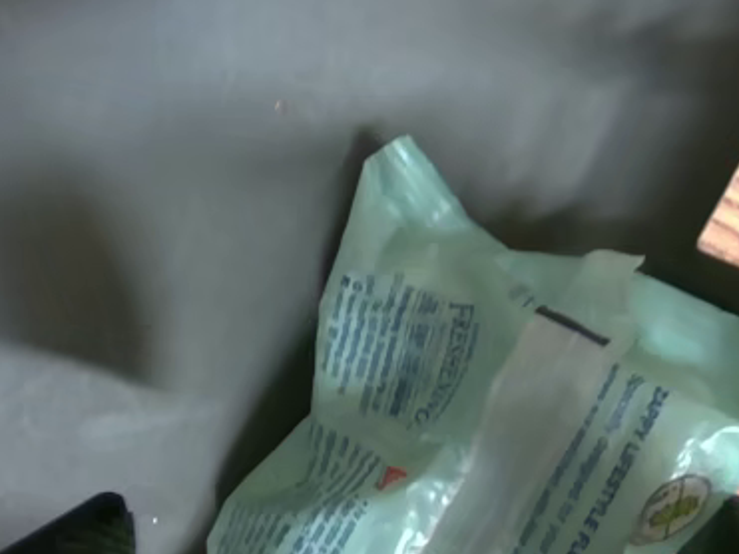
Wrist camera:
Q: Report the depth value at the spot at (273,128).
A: 114 mm
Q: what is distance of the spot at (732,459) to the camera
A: 72 mm
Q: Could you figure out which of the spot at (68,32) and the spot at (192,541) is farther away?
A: The spot at (192,541)
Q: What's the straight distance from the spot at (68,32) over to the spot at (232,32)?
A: 24 mm
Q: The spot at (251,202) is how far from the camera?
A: 117 mm
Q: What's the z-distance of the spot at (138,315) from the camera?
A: 118 mm
